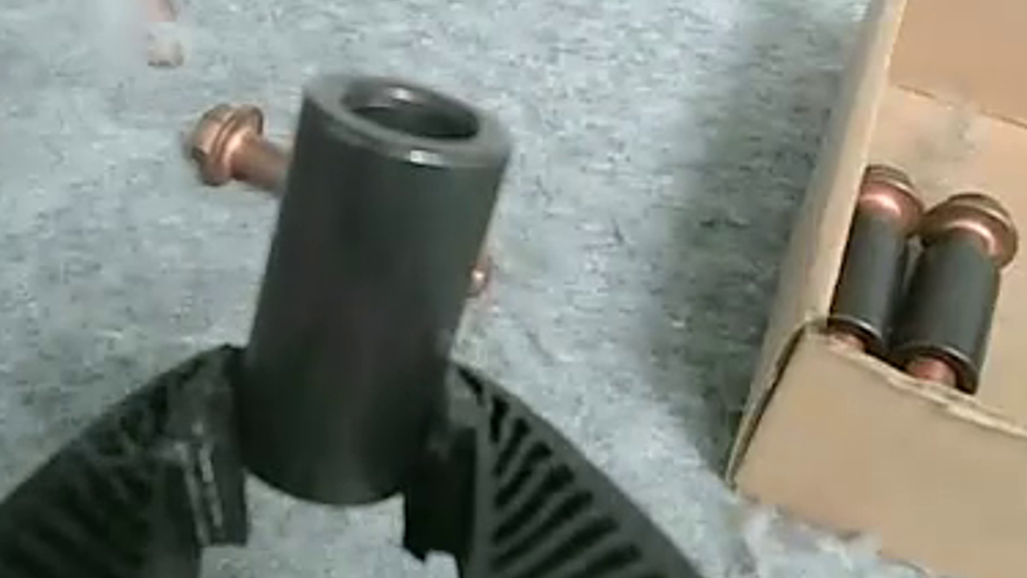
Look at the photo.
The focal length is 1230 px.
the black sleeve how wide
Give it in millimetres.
about 18 mm

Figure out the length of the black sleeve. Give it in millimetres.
about 40 mm

